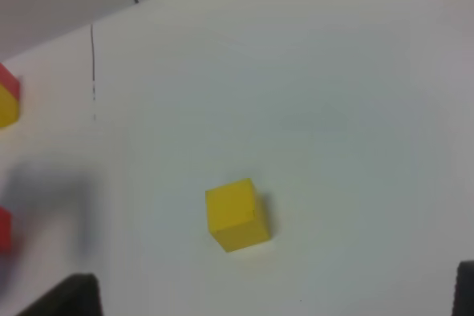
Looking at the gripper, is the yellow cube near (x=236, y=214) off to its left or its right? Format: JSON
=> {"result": "left"}
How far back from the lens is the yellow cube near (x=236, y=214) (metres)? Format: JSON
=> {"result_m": 0.388}
